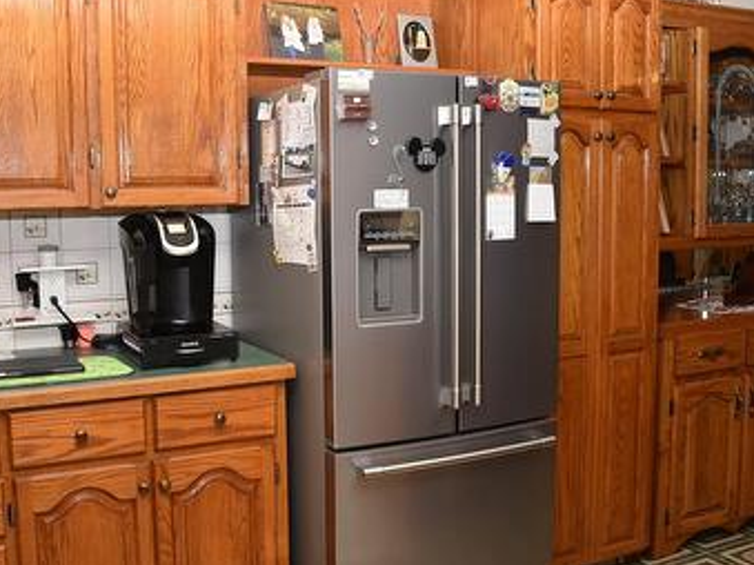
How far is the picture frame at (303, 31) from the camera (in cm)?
280.1
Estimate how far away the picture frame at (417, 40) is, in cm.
297.9
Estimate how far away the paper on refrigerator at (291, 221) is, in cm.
234.0
